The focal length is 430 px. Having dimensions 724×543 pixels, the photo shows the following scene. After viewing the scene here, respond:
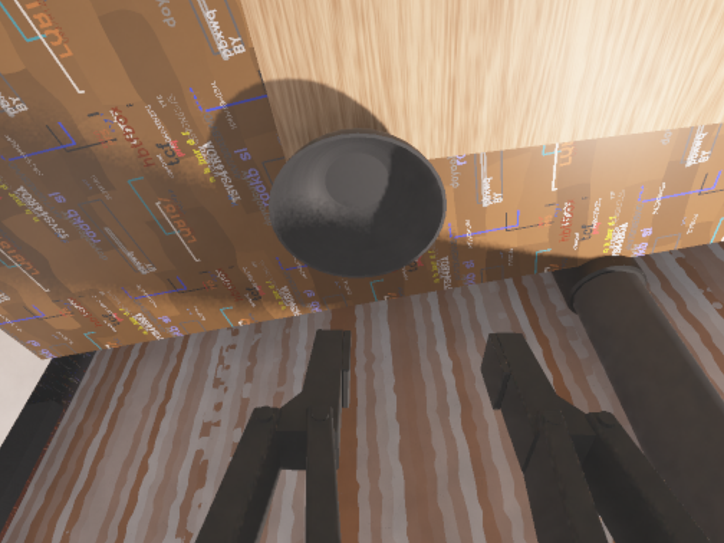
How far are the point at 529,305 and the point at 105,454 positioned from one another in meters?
0.610

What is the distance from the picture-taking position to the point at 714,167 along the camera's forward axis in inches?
16.28

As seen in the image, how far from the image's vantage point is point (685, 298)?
1.791 ft

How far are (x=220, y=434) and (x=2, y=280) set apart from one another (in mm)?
312

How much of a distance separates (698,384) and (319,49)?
1.390 ft

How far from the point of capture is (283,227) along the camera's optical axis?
393 millimetres

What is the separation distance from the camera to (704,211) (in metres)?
0.451

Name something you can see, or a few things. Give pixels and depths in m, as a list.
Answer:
- bowl (356, 203): 0.428 m

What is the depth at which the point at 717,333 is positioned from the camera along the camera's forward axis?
1.654 ft

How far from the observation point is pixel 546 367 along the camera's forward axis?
0.525 metres

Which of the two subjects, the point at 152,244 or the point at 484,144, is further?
the point at 152,244

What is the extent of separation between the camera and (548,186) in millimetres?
424

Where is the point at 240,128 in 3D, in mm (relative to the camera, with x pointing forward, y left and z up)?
(375, 105, 124)

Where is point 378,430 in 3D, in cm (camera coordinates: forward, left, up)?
(51.9, -2.0, -19.1)

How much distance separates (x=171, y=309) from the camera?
1.768ft

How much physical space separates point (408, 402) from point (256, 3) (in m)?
0.441

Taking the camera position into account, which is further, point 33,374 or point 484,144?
point 33,374

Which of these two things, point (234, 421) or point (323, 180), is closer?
point (323, 180)
